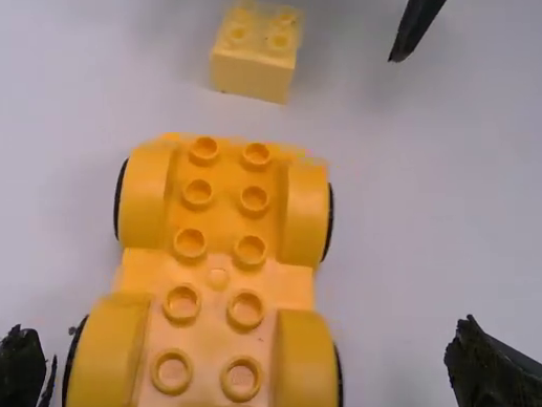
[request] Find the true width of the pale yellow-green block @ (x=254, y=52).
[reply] 3.1 centimeters.
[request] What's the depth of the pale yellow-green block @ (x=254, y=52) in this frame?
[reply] 15.7 centimeters.
